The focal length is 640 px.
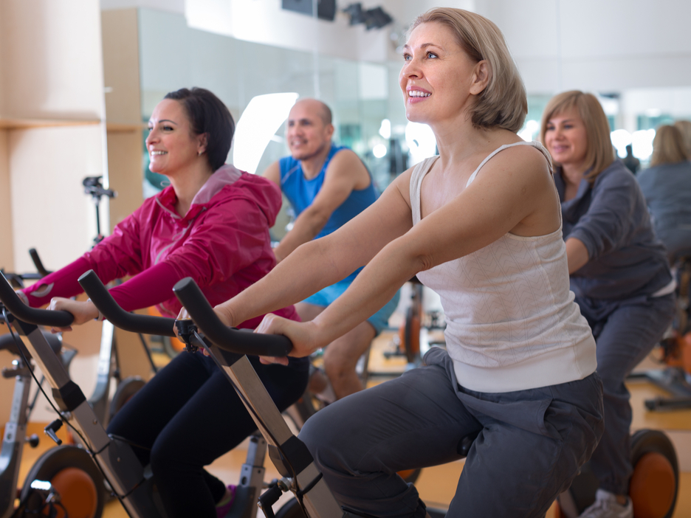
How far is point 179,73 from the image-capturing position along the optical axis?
340 cm

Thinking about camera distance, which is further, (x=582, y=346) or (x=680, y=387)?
(x=680, y=387)

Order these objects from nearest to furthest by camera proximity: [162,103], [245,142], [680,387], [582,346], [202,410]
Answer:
[582,346], [202,410], [162,103], [245,142], [680,387]

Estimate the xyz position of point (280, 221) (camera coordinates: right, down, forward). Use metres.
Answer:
(-0.39, -0.23, 3.87)

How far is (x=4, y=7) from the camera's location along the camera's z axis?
3.41 metres

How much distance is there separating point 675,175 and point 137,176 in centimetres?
350

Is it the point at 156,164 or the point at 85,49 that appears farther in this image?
the point at 85,49

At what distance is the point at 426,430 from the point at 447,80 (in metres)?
0.69

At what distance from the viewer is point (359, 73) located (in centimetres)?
497

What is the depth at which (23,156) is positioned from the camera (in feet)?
11.9

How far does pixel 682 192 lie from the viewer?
4.29 meters

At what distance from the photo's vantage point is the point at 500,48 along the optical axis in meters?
1.24

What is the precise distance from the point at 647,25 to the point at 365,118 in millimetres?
2152

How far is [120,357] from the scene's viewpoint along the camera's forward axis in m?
3.53

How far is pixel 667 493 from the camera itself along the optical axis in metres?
2.30

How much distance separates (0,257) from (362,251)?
304 cm

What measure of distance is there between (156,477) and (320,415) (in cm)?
55

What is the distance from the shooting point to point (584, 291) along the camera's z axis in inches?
92.7

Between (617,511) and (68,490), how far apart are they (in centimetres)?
187

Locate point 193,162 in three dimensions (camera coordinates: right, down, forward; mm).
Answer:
(-447, -282, 1870)

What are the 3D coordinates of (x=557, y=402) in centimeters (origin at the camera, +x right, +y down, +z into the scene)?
(39, 26, 117)

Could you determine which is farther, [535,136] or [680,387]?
[535,136]

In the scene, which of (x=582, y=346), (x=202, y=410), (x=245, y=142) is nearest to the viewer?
(x=582, y=346)
